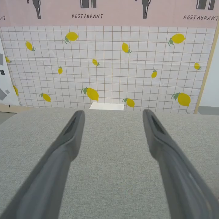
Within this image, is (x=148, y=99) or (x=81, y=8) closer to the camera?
(x=81, y=8)

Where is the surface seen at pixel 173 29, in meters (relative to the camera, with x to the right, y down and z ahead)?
(0.337, -0.422, 0.755)

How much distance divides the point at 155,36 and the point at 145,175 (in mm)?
752

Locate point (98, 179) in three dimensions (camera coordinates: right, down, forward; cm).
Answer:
(-1.9, 11.9, 25.5)

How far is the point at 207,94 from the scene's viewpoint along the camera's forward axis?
107.5cm

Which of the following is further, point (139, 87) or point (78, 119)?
point (139, 87)

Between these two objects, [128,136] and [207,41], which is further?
[207,41]

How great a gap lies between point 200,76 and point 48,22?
36.40 inches

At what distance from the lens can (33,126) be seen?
1.320 feet

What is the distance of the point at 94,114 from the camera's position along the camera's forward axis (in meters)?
0.46

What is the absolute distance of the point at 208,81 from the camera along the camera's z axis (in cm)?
102.6

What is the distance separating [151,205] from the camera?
0.711 feet

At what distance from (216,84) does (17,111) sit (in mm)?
1491

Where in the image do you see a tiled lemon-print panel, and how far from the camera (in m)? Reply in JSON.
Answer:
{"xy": [109, 66], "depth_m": 0.889}

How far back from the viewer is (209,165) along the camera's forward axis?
27.3cm

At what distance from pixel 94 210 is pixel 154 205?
3.41 inches

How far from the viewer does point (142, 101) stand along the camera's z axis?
97.6 centimetres

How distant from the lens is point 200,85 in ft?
2.88
